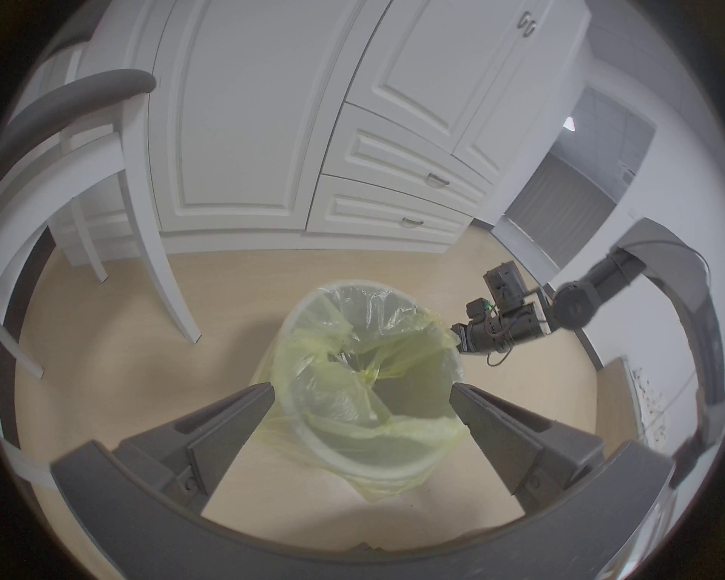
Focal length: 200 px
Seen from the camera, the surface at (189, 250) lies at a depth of 44.2 cm.
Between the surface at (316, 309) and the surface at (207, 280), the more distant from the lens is the surface at (207, 280).
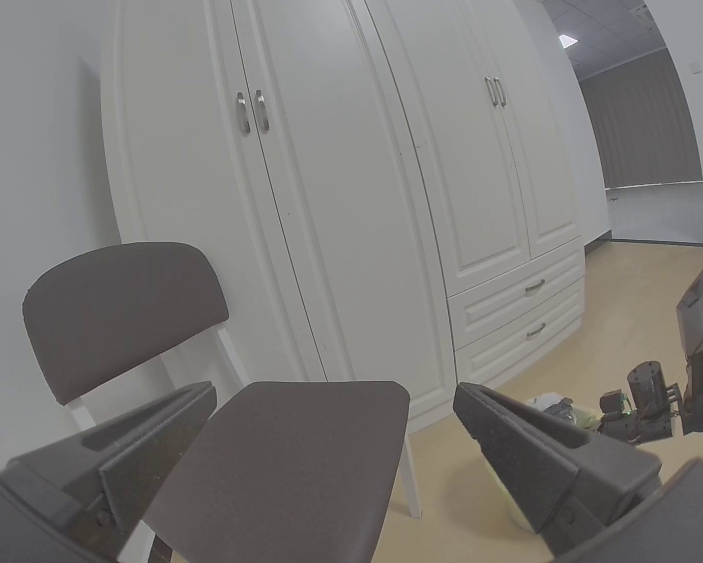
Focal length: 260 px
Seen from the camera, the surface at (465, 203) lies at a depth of 73.7 cm.
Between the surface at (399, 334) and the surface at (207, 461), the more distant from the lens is the surface at (399, 334).
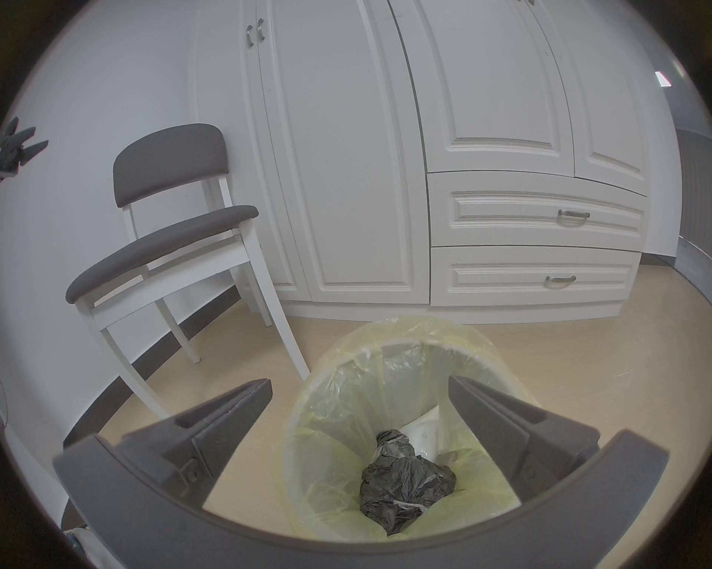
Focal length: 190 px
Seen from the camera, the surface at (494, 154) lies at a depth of 32.5 cm.
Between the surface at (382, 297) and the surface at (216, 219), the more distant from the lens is the surface at (382, 297).
